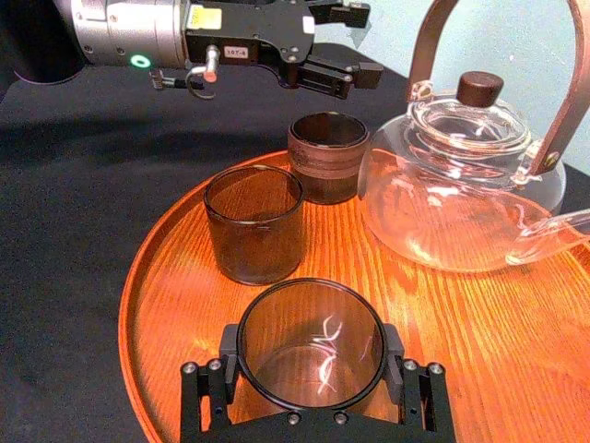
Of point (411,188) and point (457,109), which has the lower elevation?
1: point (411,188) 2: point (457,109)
1
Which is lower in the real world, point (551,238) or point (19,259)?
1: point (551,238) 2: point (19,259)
2
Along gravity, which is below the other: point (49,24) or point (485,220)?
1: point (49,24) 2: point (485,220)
2
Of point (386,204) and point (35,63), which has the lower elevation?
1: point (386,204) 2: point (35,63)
1
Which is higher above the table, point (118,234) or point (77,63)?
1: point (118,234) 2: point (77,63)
2
